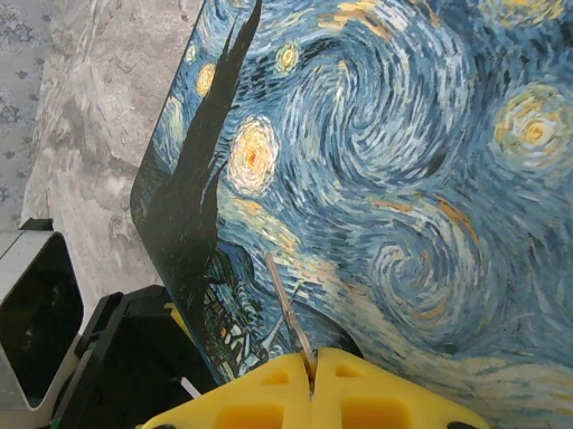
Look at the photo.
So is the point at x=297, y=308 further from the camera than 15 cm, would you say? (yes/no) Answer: No
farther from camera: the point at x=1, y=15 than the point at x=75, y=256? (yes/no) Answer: Yes
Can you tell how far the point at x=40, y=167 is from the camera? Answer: 56 cm
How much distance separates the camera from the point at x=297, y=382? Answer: 8 cm
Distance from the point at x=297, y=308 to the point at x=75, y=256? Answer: 39 cm
